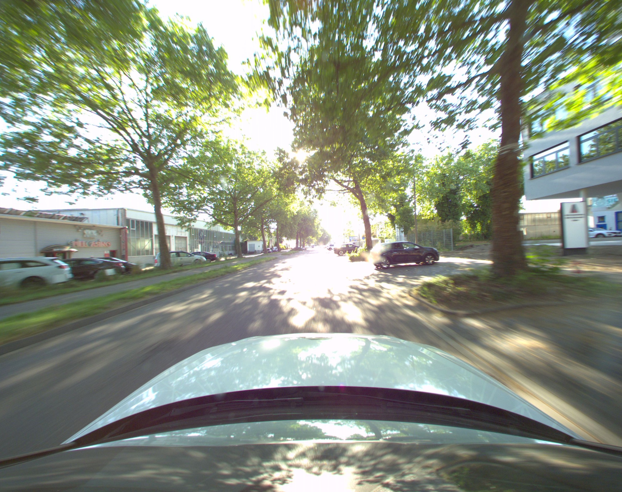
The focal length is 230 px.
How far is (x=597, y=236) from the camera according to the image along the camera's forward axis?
80.7ft

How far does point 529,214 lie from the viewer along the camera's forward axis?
52283mm

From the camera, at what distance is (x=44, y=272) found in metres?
9.59

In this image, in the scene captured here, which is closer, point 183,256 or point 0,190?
point 0,190

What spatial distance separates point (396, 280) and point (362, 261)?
29.9 feet

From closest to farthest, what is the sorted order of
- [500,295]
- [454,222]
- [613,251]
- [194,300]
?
[500,295]
[194,300]
[613,251]
[454,222]

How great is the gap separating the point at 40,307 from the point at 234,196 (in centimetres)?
2533

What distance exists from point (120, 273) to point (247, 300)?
10551 mm

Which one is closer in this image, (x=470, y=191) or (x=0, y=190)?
(x=0, y=190)

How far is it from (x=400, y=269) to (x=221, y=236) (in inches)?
2195

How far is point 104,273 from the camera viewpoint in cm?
1139

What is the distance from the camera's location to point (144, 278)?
1161 cm

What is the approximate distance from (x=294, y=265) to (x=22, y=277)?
1258 cm

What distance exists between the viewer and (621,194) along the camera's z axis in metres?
17.9

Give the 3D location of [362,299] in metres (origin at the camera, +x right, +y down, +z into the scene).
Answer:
(1.27, 1.47, 6.28)

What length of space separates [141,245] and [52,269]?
26.5m

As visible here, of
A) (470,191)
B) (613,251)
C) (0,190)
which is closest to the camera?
(0,190)

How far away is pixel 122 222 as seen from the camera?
97.1 feet

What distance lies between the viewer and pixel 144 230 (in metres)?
33.2

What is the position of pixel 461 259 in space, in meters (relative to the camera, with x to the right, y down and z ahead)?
(8.83, 0.89, 14.06)

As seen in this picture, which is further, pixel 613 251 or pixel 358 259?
pixel 358 259

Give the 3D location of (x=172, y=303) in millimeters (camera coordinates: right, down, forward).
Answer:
(-4072, 1642, 6625)

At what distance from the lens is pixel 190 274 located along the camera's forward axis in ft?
39.1
